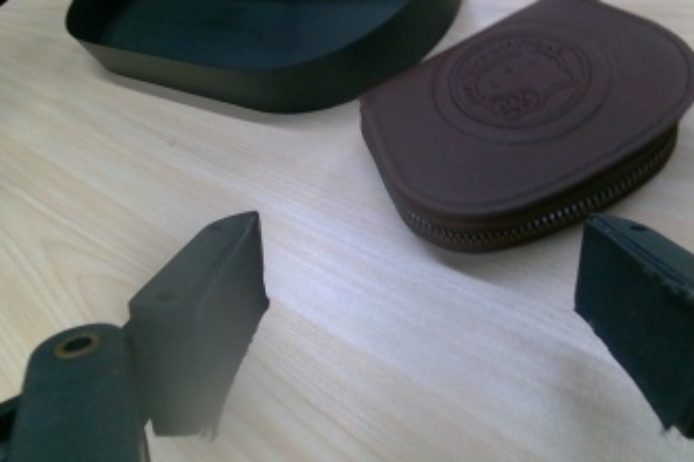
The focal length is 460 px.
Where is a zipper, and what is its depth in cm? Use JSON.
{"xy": [582, 203], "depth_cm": 13.9}
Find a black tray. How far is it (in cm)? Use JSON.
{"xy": [274, 36], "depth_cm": 27.0}
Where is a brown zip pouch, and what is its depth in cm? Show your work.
Pixel: (519, 130)
Edges: (394, 199), (680, 42)
Size in the image = sqrt((680 - 394)^2 + (199 - 42)^2) = 326 px
Actual size: about 10.6 cm
Depth = focal length * actual size / size in the image = 460 * 10.6 / 326 = 15.0 cm
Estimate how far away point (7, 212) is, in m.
0.256
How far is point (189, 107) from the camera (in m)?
0.259
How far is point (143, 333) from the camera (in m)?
0.064
